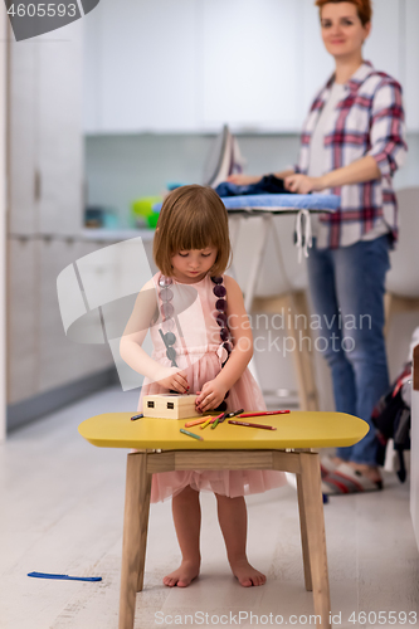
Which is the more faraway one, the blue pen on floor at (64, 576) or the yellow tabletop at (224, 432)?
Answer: the blue pen on floor
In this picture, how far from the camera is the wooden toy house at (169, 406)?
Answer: 2.30 meters
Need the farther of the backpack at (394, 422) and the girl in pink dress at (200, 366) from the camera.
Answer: the backpack
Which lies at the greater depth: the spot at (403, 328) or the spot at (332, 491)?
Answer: the spot at (403, 328)
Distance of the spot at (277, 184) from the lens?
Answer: 3.20 meters
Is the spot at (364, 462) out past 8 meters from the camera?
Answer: no
